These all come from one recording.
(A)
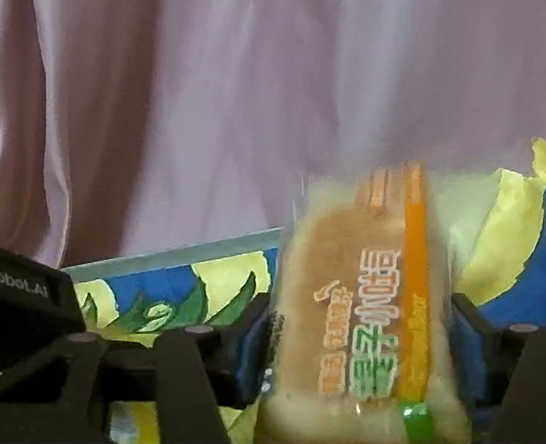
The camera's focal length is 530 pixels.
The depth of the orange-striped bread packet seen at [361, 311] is 114mm.
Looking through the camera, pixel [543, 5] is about 331mm away.
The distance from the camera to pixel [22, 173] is 390mm.
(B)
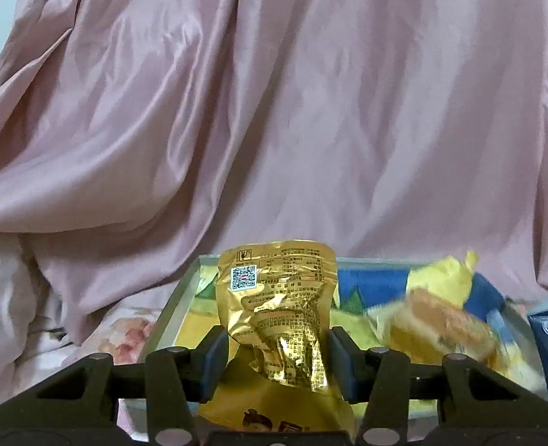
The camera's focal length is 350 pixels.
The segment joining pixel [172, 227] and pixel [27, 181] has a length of 202mm.
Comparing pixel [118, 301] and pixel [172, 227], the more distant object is pixel [172, 227].
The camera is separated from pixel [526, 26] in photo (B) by 374mm.
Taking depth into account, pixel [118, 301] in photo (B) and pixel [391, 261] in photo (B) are 337mm apart.
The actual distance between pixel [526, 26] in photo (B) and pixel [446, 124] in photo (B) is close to 230mm.
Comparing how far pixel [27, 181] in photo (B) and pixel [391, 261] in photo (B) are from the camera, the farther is pixel [391, 261] in photo (B).
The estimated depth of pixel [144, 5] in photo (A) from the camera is 428mm.
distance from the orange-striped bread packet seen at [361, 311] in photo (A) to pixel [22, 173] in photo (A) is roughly 356mm
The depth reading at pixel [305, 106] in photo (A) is 396mm.
